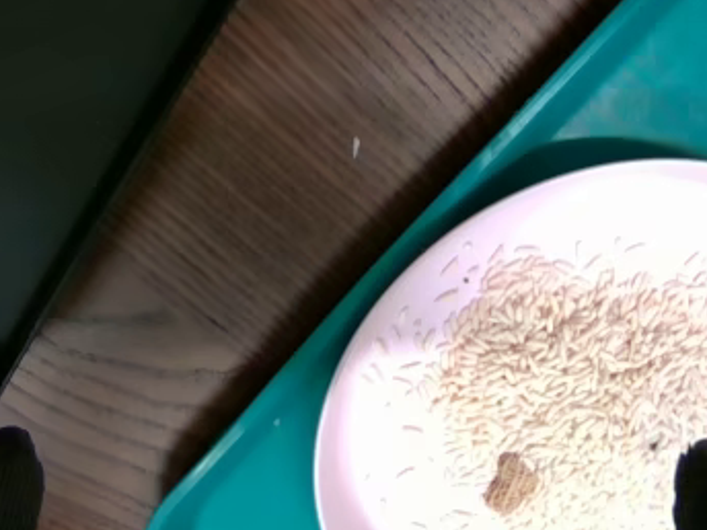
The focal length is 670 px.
1. Is the large pale pink-white round plate at (677, 206) within a radius of 6.8 centimetres around the gripper fingertips? Format: JSON
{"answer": false}
